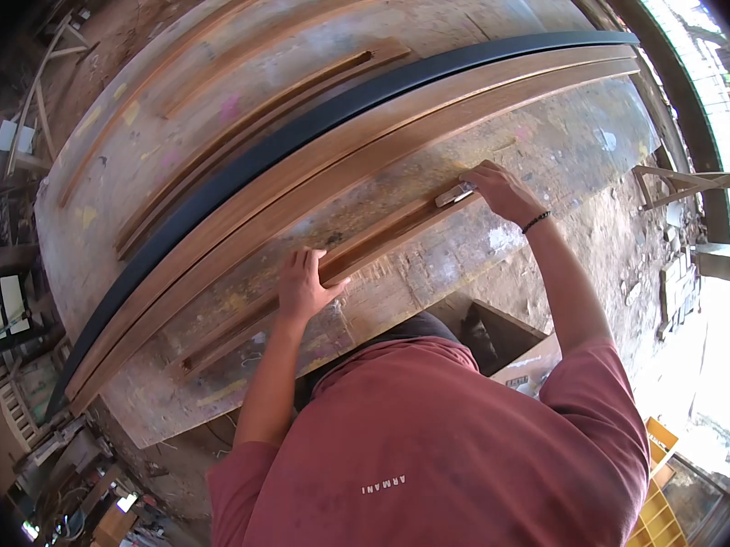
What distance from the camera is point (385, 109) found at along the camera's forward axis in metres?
0.508

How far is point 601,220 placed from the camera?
1.333m

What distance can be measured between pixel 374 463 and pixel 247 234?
48.2 cm

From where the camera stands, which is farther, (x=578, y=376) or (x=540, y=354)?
(x=540, y=354)

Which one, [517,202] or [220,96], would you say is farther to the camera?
[220,96]

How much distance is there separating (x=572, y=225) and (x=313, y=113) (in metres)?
1.576

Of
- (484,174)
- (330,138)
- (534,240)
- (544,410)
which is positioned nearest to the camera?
(544,410)

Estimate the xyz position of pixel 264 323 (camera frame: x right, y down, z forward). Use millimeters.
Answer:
(-228, 113, 599)

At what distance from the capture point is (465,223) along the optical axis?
58.0cm

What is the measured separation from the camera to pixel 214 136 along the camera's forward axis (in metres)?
0.532

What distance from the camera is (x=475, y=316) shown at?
4.737 ft

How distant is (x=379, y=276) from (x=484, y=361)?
1157 millimetres

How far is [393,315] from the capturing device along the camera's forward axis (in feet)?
1.985

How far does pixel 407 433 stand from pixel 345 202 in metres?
0.455

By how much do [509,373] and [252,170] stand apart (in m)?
0.884

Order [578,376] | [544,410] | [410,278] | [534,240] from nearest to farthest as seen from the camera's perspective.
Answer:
[544,410] → [578,376] → [534,240] → [410,278]

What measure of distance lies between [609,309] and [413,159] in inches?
74.39

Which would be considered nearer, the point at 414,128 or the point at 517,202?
the point at 517,202

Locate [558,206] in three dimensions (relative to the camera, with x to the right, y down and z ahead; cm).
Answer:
(48.5, -17.5, 57.0)

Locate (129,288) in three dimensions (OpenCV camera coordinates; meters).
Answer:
(-0.607, 0.032, 0.530)

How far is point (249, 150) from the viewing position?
528 mm

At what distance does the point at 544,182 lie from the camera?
0.563 m

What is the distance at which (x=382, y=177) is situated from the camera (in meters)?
0.572
